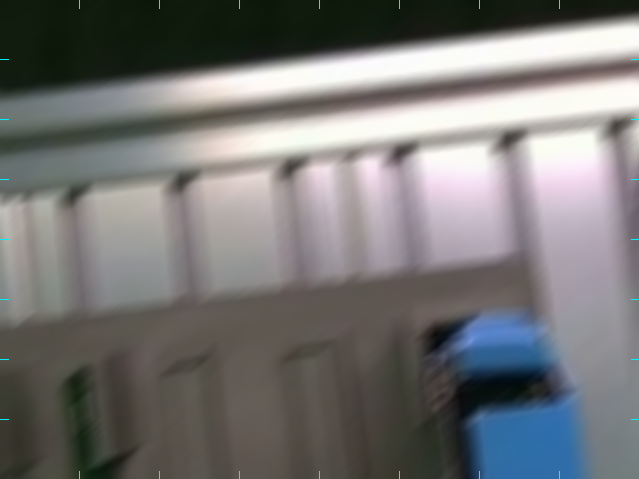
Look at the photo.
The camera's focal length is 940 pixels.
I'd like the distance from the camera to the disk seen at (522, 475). Approximately 17.2 cm
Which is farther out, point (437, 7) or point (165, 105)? Point (437, 7)
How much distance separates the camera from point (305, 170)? Approximately 34.2 cm
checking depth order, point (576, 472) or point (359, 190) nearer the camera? Point (576, 472)
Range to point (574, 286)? Approximately 32.7 cm
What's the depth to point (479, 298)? Approximately 32.3 cm
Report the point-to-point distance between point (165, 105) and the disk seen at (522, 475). Approximately 22.0 cm
